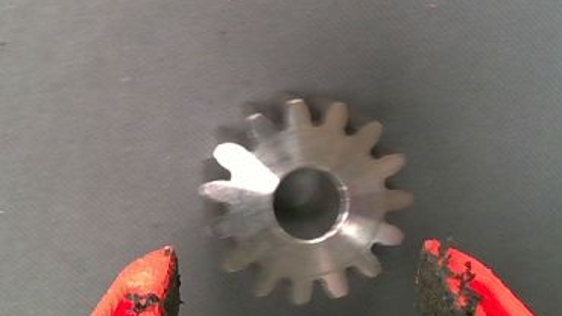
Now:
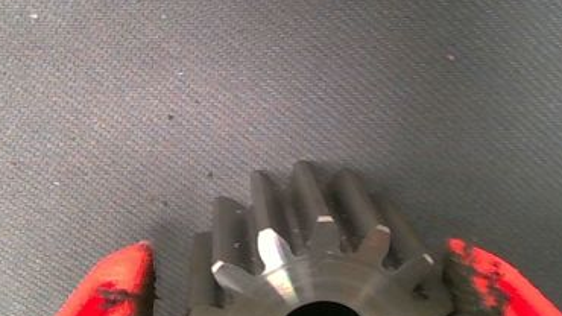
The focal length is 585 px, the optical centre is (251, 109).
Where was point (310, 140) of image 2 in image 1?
[325, 57]
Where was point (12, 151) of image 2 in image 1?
[98, 46]
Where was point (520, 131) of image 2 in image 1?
[481, 65]
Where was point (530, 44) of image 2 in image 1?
[489, 0]
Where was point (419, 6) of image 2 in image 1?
out of view
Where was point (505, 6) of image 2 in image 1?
out of view
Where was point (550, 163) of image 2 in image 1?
[504, 93]
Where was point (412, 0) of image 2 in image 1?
out of view
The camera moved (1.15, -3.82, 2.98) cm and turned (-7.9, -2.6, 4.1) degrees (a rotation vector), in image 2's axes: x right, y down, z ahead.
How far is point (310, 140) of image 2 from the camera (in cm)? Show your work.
Same point in image 1: (325, 57)
Lens distortion: small
Corrected for the turn = (325, 57) rotated by (7.9, 2.6, -4.1) degrees = (347, -33)
Shift in y = -33 - 140 = -173 px
Pixels from centre = -33 - 109 = -142 px
Depth = (focal length * move down - pixels from centre * move ahead) / shift = (585 * (-3.82) - (-142) * 2.98) / (-173) = (-2234.7 - (-423.16)) / (-173) = -1811.54 / (-173) = 10.5 cm
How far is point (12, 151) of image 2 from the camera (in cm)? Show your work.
Same point in image 1: (98, 46)
Lens distortion: small
Corrected for the turn = (98, 46) rotated by (7.9, 2.6, -4.1) degrees = (116, -26)
Shift in y = -26 - 151 = -177 px
Pixels from centre = -26 - 109 = -135 px
Depth = (focal length * move down - pixels from centre * move ahead) / shift = (585 * (-3.82) - (-135) * 2.98) / (-177) = (-2234.7 - (-402.3)) / (-177) = -1832.4 / (-177) = 10.4 cm
